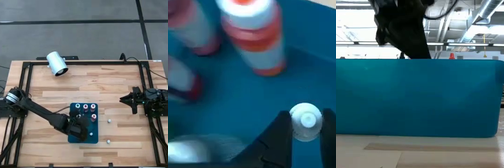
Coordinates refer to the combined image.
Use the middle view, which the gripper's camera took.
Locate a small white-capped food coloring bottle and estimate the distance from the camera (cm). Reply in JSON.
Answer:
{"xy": [305, 122], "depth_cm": 9.4}

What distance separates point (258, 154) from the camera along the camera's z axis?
65mm

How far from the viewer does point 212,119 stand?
0.217 metres

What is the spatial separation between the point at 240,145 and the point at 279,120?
4.30 inches

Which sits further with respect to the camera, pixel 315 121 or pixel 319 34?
pixel 319 34

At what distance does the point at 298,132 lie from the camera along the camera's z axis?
0.096 metres

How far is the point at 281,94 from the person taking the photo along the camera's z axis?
20.9cm

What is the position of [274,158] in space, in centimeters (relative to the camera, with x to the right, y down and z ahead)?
(0.6, 2.1, 6.2)

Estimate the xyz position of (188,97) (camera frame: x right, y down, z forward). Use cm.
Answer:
(-5.3, 1.2, 20.4)

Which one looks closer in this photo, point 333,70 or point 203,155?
point 203,155

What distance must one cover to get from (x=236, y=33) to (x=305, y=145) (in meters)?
0.116

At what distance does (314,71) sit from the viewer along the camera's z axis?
0.208 meters

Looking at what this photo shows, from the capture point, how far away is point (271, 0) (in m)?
0.125

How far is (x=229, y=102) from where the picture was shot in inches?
8.57

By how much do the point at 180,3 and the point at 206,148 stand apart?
96mm

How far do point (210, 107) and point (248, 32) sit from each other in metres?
0.106

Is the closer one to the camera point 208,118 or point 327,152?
point 327,152

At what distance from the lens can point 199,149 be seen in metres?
0.132
